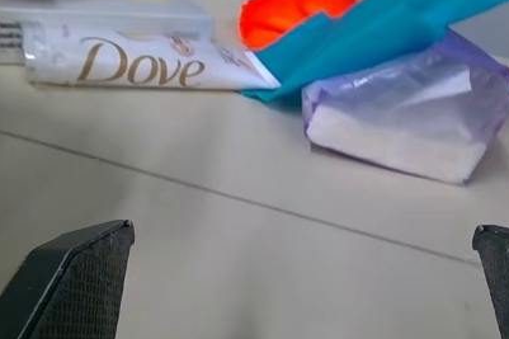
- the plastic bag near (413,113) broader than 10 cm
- No.
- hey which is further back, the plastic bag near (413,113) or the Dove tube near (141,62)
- The Dove tube is further.
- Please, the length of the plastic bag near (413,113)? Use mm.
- Maybe 89 mm.
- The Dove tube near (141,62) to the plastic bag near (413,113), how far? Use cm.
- Straight line: 16.1 cm.
